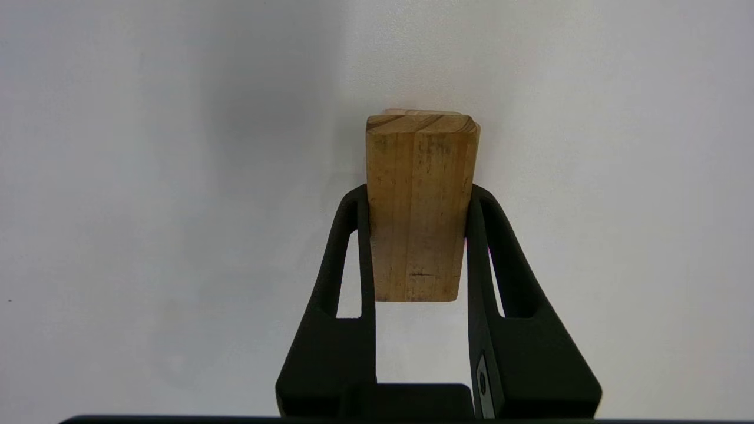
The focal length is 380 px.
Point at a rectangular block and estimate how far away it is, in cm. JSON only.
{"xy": [419, 206], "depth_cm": 14.1}
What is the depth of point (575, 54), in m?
0.176
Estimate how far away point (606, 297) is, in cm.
23.0
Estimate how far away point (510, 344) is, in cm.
8.8
